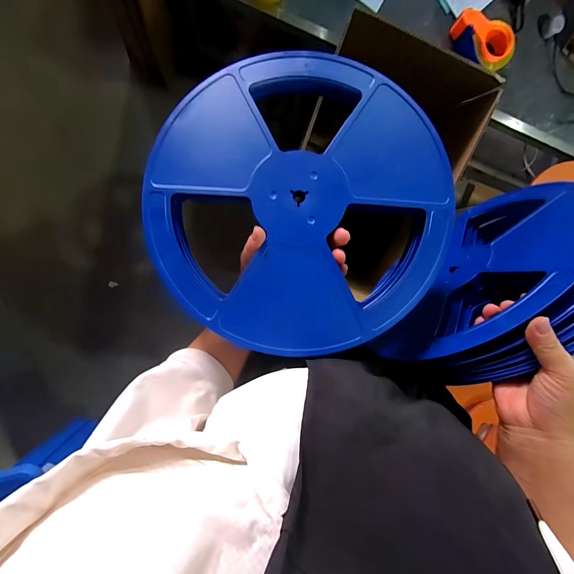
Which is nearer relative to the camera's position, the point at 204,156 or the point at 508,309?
the point at 508,309

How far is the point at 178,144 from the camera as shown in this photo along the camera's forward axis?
1.039 ft

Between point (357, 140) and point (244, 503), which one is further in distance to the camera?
point (357, 140)

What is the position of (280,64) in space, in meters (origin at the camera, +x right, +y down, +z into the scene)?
(-0.007, -0.241, 0.311)

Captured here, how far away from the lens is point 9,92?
1.193 m

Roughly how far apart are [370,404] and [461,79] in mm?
732

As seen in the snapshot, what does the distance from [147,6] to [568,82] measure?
1.167m

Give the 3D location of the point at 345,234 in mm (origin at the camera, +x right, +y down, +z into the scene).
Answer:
(59, -53, 292)

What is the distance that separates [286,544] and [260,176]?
289 mm

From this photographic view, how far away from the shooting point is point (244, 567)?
5.77 inches

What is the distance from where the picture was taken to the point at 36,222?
1274 millimetres

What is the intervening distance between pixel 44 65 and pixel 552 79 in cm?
185.2

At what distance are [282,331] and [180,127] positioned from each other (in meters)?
0.250

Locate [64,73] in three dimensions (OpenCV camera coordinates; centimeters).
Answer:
(-96.6, -92.6, 124.6)

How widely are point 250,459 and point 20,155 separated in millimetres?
1642

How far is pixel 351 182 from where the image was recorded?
300 millimetres

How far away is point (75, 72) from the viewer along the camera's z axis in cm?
125.7

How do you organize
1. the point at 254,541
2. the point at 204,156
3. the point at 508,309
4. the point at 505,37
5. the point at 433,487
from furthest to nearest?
the point at 505,37, the point at 204,156, the point at 508,309, the point at 433,487, the point at 254,541

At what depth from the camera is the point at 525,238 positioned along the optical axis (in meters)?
0.350

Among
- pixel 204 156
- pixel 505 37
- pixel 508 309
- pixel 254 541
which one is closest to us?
pixel 254 541

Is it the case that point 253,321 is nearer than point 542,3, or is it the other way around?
point 253,321

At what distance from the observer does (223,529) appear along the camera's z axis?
0.485 ft

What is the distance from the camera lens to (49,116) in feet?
4.172
